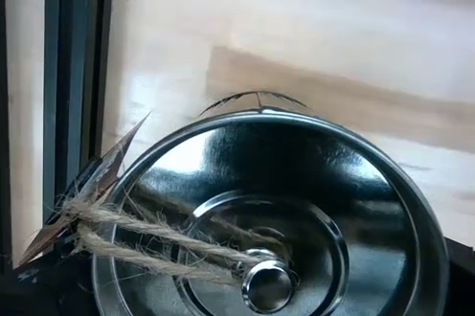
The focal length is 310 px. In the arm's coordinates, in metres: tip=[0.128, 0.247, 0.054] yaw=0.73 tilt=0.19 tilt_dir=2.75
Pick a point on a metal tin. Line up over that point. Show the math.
Metal tin: pixel (265, 230)
Spot straight below the gripper: (253, 230)
Error right in the image ≈ 0.003 m
Error up in the image ≈ 0.011 m
Image right, in the arm's axes = (cos(yaw), sin(yaw)) = (cos(0.73), sin(0.73)) = (0.745, 0.667)
Image up, in the arm's axes = (-sin(yaw), cos(yaw)) = (-0.667, 0.745)
Move = error right × image right + error up × image up = 0.003 × (0.745, 0.667) + 0.011 × (-0.667, 0.745) = (-0.005, 0.010) m
Target = tip + move = (0.128, 0.247) + (-0.005, 0.010) = (0.123, 0.257) m
Length of the move = √((-0.005)² + 0.010²) = 0.011 m
Lined up before moving (within 0.02 m)? 0.011 < 0.02, so yes
